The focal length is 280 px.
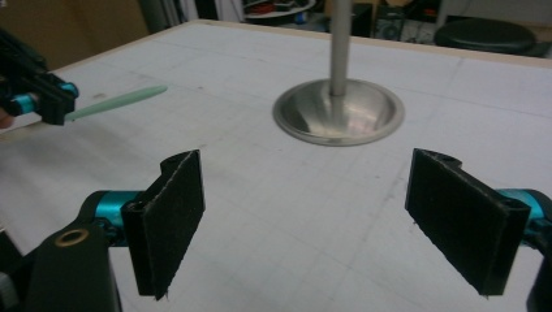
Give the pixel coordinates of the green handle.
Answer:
(117,102)

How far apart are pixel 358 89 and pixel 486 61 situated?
202 mm

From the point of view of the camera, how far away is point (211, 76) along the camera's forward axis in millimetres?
439

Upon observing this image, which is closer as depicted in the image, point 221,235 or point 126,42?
point 221,235

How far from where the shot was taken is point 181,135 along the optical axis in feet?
1.04

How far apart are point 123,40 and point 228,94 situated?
1773 mm

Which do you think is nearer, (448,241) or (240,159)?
(448,241)

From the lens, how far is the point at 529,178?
22.4 cm

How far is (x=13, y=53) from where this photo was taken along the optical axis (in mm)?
244

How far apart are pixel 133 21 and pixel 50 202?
1.90m

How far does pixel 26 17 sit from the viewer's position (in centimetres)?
140.8

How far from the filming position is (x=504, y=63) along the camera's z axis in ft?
1.25

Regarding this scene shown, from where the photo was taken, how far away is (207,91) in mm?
397

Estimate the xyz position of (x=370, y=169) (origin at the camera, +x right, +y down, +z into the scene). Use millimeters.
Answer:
(83, 12, 248)

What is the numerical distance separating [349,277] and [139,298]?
134 mm

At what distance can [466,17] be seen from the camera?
1655 millimetres

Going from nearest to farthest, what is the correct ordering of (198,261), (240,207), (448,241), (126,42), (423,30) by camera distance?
(448,241)
(198,261)
(240,207)
(126,42)
(423,30)

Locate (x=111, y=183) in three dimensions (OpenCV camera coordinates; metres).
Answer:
(-0.156, 0.027, 0.266)
